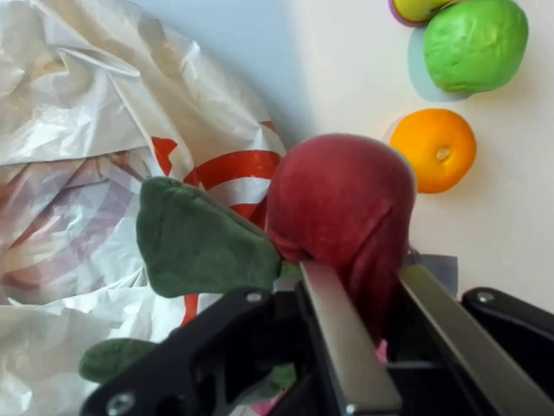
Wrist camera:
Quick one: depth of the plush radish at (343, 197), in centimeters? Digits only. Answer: 12.8
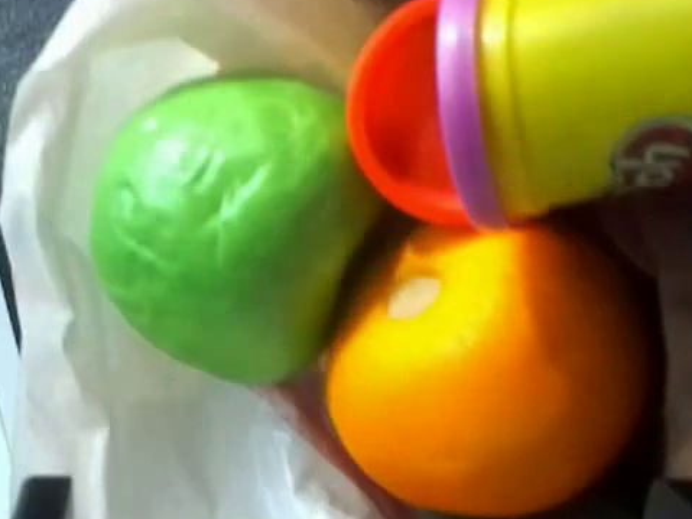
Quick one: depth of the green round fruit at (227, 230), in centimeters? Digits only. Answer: 25.2
